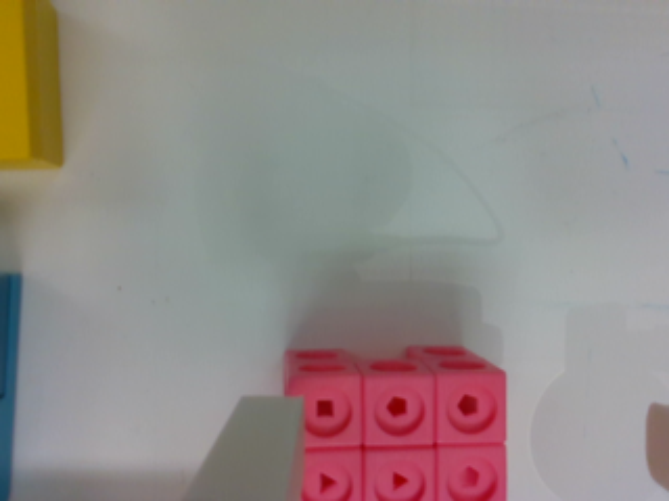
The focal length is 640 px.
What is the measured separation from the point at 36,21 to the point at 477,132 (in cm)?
13.6

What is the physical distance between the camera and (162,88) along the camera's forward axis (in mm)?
202

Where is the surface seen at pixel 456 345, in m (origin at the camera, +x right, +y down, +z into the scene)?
(0.040, 0.032, 0.213)

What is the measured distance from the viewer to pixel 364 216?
0.209 m

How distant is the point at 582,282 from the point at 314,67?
0.375ft

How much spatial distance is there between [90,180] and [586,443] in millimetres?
184

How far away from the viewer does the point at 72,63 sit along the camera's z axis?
0.652 ft

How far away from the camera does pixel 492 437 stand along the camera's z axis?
17.5 centimetres

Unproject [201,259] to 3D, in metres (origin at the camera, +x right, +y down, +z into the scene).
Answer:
(-0.043, 0.004, 0.204)

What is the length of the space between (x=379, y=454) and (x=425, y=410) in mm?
17

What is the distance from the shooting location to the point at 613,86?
8.57 inches

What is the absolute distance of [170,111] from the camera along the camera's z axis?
202 millimetres

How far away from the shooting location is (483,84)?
0.213 metres

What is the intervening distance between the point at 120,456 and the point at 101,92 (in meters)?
0.113

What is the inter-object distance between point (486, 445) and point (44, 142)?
0.487 ft

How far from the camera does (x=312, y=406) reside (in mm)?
172

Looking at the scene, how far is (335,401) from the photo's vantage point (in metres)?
0.172

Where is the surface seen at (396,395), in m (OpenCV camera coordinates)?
(0.016, 0.040, 0.173)
